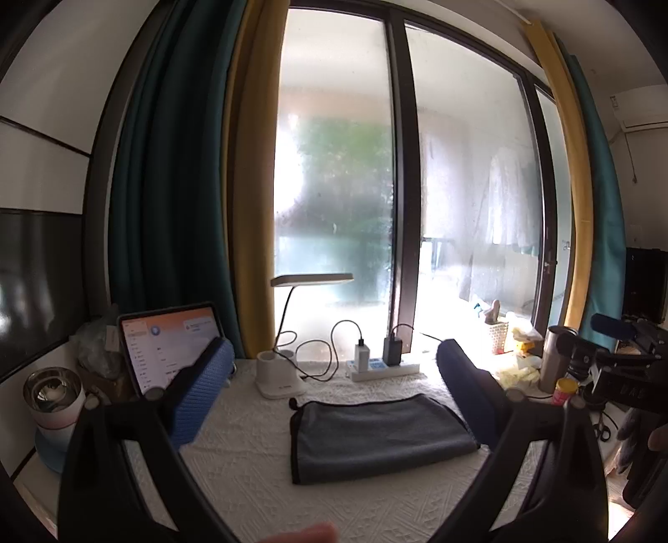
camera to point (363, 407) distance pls 45.3cm
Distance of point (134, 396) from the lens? 36.4cm
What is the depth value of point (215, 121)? 44.7cm
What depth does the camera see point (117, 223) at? 44.4cm
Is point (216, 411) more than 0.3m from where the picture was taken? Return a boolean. True
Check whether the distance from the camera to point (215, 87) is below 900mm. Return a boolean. True
